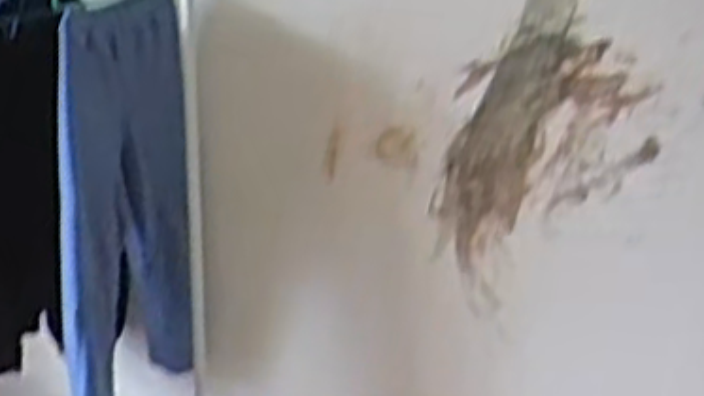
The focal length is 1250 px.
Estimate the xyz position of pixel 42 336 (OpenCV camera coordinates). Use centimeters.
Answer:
(-51.4, 23.0, 206.8)

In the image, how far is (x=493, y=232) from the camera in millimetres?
2122

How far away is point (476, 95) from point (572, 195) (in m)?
0.231

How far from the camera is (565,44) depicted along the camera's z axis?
2057 mm

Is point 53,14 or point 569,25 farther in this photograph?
point 569,25

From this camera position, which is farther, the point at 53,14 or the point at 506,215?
the point at 506,215

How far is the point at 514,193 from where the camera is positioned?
211.4cm

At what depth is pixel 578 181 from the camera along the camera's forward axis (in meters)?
2.090

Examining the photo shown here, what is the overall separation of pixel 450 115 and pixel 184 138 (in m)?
0.456

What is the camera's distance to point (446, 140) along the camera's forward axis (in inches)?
82.74

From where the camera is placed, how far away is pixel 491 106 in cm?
210.1

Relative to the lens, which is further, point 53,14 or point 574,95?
point 574,95

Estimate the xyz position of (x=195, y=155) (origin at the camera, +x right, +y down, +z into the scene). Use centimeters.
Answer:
(-24.5, -6.6, 196.3)

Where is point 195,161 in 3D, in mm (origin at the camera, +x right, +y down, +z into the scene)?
(-246, -57, 1969)

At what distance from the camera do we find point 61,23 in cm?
168.8

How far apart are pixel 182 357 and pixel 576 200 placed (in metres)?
0.717

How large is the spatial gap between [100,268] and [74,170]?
18.6 centimetres

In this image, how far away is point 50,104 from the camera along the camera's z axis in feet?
6.012

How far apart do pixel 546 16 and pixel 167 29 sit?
0.610 m

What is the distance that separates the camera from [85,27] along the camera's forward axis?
1.641 m

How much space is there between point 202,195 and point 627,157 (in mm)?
696
